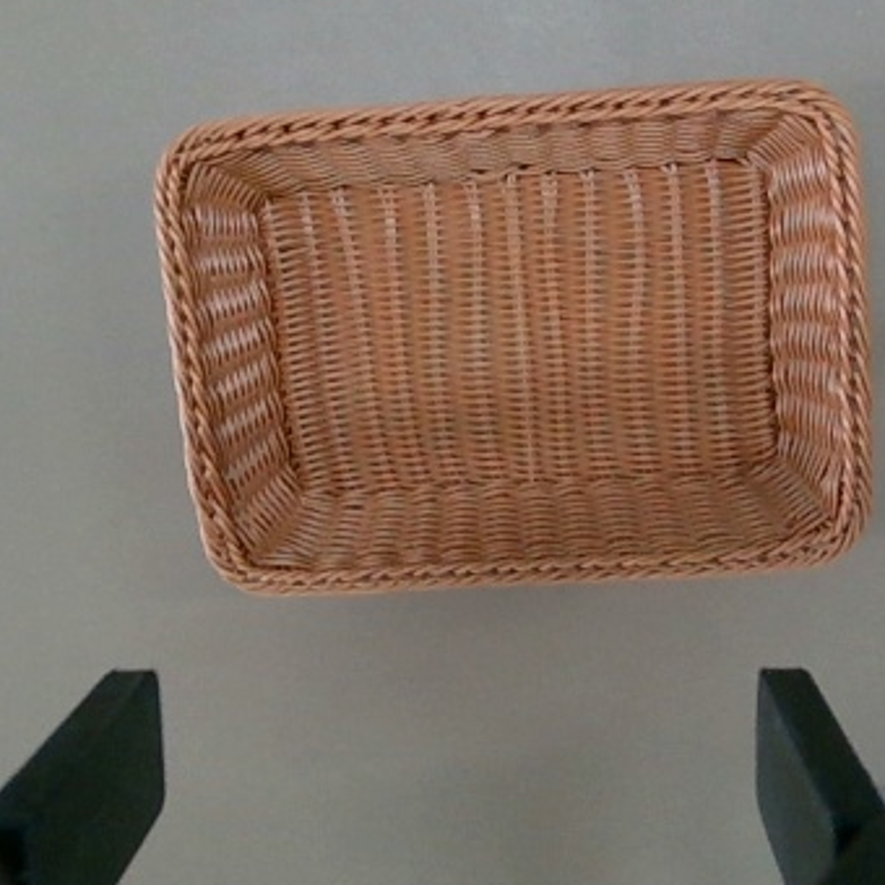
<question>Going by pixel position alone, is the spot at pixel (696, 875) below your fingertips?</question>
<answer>Yes</answer>
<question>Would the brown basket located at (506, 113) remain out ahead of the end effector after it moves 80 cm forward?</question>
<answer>No</answer>
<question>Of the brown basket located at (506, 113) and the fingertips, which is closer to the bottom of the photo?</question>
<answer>The fingertips</answer>
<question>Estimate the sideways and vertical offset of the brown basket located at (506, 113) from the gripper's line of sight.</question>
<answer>Right 0.0 cm / up 12.8 cm</answer>
